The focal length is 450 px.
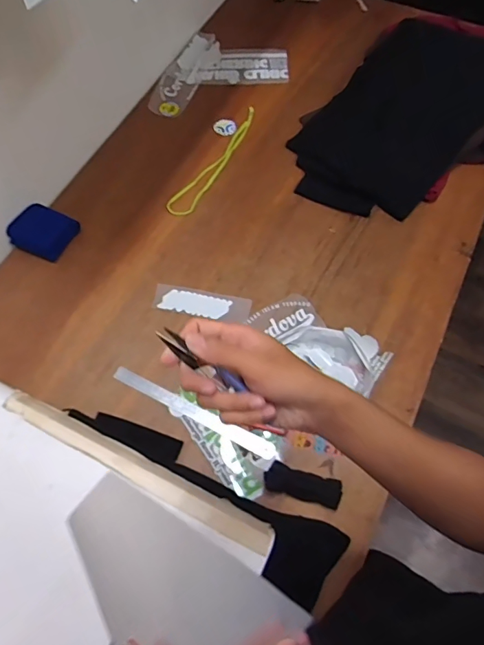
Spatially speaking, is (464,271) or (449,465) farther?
(464,271)

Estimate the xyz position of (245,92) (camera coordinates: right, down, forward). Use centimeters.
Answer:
(0.8, -62.1, 121.3)

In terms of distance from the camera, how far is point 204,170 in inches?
42.47

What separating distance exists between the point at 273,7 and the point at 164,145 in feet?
2.02

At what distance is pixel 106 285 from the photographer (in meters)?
0.96

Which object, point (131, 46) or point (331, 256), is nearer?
point (331, 256)

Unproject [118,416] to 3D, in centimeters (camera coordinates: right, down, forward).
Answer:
(-22.9, 17.4, 83.3)

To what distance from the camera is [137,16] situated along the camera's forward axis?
3.645 ft

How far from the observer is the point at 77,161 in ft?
3.56

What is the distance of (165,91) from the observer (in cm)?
120.1

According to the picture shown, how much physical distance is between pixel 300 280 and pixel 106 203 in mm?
488

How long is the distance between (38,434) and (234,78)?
105.0 centimetres

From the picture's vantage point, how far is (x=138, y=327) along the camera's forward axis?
2.972 ft

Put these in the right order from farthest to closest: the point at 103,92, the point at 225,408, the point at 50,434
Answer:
the point at 103,92 → the point at 50,434 → the point at 225,408

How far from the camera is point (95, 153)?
1.12m

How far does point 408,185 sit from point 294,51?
0.56m

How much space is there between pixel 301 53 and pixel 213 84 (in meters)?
0.27

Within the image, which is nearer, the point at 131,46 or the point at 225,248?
the point at 225,248

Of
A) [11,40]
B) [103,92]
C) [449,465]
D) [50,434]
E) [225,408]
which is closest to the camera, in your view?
[225,408]

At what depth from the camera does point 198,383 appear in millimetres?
361

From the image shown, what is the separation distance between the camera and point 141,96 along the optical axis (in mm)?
1192

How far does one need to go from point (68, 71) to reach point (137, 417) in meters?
0.78

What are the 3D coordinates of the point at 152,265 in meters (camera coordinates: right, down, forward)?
(-0.196, -0.124, 0.979)
